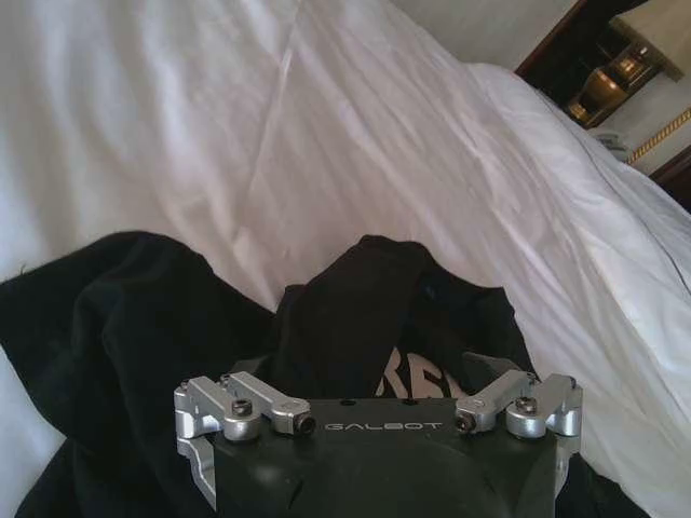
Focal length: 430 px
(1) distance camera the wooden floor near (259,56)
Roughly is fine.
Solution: I don't see the wooden floor anywhere in the frame.
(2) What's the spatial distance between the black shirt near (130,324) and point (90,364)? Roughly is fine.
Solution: roughly 2 centimeters
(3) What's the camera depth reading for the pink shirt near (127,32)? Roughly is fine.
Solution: No pink shirt in view, so I can't say.
